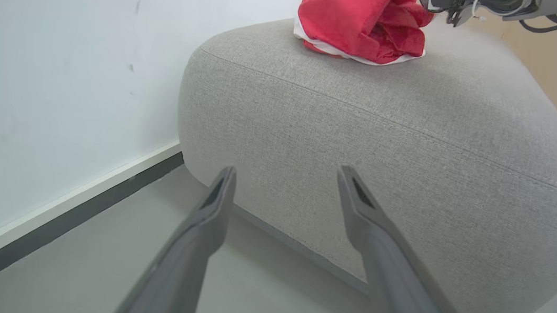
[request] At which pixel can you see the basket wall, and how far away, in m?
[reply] This photo doesn't show any basket wall.
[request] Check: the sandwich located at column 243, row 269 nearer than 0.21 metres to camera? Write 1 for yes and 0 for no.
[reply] No sandwich in view, so I can't say.
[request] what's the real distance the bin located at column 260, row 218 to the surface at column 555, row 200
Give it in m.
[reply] I can't see the bin here.
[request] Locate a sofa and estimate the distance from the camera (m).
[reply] column 369, row 139, 0.273 metres
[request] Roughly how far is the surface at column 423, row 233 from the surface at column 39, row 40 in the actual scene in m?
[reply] The surface at column 423, row 233 and the surface at column 39, row 40 are 0.527 metres apart.
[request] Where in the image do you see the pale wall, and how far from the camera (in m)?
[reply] column 53, row 70, 0.353 metres
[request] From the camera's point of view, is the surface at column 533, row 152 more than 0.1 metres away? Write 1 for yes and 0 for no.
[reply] 1
